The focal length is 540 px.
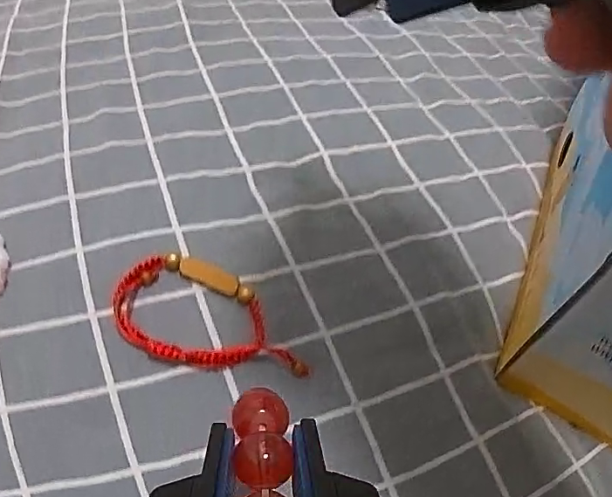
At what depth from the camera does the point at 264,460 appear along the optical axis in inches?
4.25

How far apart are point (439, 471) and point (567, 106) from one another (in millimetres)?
363

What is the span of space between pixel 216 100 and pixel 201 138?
0.04 meters

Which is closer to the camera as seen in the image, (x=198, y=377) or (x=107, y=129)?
(x=198, y=377)

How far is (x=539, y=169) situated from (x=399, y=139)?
11.0 centimetres

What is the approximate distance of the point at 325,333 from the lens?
0.25 metres

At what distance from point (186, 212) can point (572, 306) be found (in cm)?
19.2

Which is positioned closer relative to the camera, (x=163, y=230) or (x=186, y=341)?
(x=186, y=341)

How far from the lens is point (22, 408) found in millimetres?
197

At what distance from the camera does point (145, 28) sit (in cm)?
40.0

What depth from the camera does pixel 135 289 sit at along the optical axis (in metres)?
0.24

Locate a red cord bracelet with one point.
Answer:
(191,311)

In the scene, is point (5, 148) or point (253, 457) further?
point (5, 148)

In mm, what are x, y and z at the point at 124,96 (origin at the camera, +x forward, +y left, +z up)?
(335, 118, 104)

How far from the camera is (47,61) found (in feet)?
1.16

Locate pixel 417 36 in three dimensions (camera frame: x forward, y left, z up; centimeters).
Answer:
(46.8, -10.6, 19.9)

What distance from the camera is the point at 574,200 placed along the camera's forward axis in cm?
26.1

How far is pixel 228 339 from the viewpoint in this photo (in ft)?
0.77
